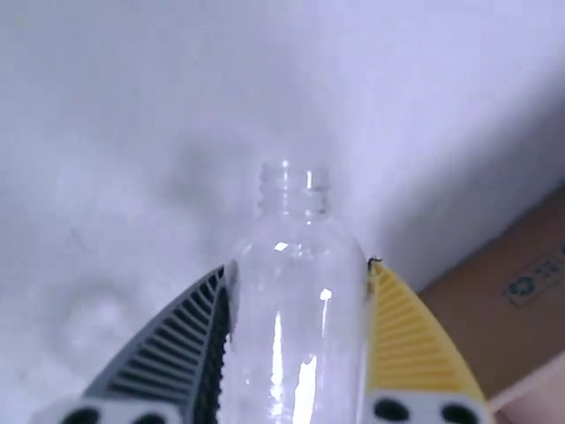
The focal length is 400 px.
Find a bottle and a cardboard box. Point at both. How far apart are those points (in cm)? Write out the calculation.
Bottle: at (287, 326), depth ≈ 11.5 cm
Cardboard box: at (499, 304), depth ≈ 13.1 cm
Gap across the image ≈ 7.0 cm
Depth gap = 13.1 - 11.5 = 1.6 cm
Total distance = sqrt(gap across the image^2 + depth gap^2) = sqrt(7.0^2 + 1.6^2) = 7.2 cm
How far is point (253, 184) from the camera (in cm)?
13.6
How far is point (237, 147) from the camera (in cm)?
13.1
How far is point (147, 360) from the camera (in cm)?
8.7
